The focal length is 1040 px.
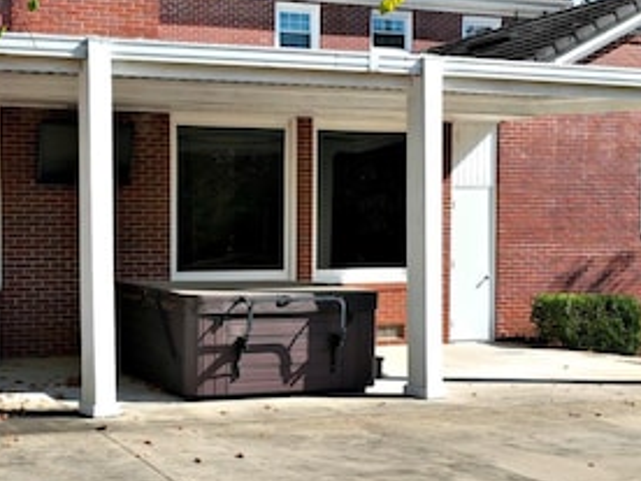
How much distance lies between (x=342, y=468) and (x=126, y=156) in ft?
20.3

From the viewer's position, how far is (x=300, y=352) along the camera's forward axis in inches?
375

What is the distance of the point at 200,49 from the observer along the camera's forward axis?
840cm

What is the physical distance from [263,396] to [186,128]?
4.19m

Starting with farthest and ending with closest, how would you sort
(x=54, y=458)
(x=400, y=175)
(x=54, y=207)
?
(x=400, y=175), (x=54, y=207), (x=54, y=458)

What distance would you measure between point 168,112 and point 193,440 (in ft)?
18.4

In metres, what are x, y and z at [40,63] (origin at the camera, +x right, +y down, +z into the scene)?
(-2.21, -1.41, 8.04)

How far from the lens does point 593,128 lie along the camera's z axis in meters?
15.1

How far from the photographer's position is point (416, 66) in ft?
31.1

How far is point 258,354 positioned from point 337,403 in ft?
2.68

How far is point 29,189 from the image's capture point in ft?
37.7

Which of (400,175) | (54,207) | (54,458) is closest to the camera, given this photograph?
(54,458)

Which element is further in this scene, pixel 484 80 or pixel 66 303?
pixel 66 303

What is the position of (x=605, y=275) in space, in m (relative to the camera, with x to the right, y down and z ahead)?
(3.91, 0.50, 15.26)

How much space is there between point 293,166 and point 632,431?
5.85m

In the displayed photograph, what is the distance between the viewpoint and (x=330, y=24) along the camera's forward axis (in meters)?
17.0

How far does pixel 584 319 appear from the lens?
14168 mm

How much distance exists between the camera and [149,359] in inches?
396

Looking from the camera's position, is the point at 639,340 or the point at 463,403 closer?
the point at 463,403

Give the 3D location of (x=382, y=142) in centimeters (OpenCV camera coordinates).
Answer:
(77, -126, 1383)

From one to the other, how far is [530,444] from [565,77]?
147 inches

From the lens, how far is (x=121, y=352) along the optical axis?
10.9 metres

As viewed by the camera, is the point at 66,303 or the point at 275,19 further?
the point at 275,19
